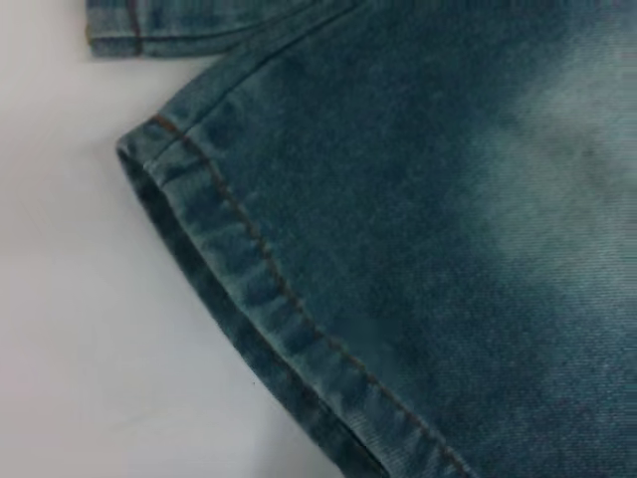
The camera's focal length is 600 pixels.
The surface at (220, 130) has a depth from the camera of 19.9 centimetres.
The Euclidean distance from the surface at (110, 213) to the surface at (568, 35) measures 16.5 centimetres.
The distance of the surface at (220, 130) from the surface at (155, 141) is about 2.1 centimetres.
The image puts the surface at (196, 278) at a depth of 20.3 centimetres.
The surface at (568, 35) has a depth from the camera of 20.4 centimetres.
